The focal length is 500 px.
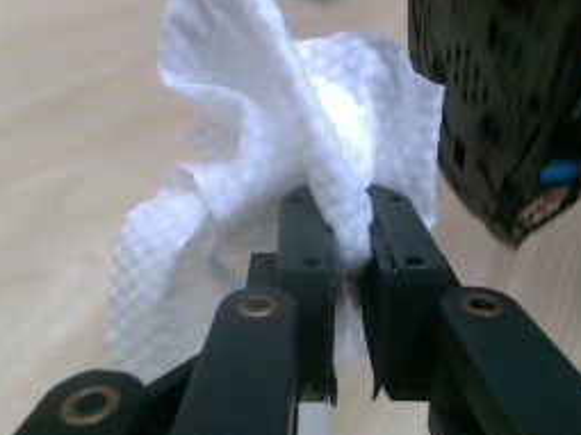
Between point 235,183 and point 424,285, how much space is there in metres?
0.04

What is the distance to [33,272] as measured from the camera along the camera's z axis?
5.90 inches

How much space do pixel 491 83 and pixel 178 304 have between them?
95 millimetres

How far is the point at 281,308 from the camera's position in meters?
0.07

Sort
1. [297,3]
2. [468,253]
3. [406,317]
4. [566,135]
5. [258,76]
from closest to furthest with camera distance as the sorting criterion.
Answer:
[406,317]
[258,76]
[566,135]
[468,253]
[297,3]

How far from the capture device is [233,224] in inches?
4.07

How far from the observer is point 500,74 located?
122 millimetres

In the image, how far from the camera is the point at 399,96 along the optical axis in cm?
10.7

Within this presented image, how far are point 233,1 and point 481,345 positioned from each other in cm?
7.4

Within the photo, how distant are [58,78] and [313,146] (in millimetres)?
142

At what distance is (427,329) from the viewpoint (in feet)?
0.25

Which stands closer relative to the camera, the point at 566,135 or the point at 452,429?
the point at 452,429

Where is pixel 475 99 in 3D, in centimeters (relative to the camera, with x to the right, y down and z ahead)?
(5.2, -3.4, 13.8)

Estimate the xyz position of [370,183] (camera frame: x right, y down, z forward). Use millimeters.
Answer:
(17, -7, 104)

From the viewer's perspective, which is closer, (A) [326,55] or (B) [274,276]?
(B) [274,276]

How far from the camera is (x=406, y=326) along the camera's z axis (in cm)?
7.6

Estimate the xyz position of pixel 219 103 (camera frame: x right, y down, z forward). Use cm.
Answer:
(-1.5, -2.4, 10.3)

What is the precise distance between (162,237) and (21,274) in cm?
7.3

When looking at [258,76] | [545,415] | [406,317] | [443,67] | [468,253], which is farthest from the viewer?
[468,253]

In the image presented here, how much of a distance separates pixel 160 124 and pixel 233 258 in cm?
10.7

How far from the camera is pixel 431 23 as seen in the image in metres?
0.14

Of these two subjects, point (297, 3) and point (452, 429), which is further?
point (297, 3)

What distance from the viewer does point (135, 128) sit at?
0.633 feet
